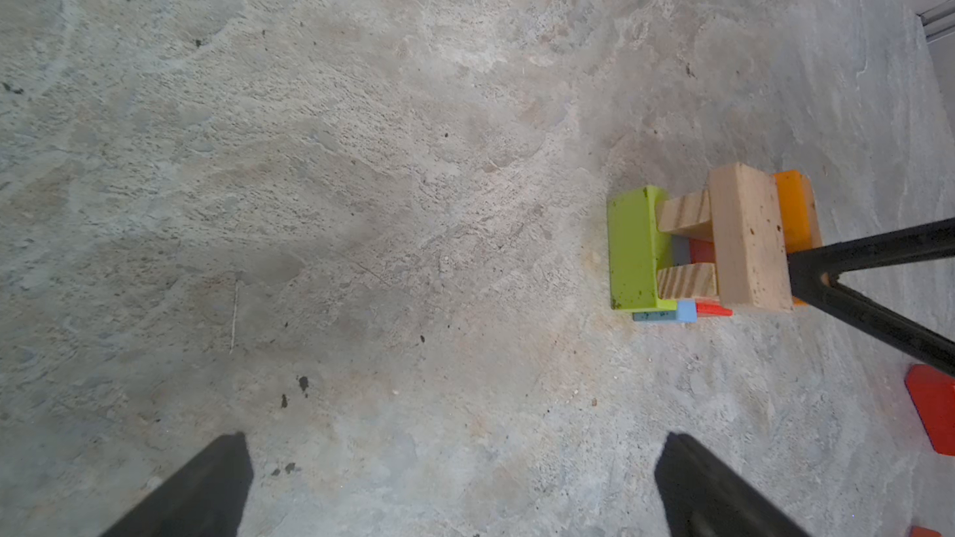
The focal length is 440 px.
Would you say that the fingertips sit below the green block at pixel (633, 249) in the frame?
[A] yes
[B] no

A

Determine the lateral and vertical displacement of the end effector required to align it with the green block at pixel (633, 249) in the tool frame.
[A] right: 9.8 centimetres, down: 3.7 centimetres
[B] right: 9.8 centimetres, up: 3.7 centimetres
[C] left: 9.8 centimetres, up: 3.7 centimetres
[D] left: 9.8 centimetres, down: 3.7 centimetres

A

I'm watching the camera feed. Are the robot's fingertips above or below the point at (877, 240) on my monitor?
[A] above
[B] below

B

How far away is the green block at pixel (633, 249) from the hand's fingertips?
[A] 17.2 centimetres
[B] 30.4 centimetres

A

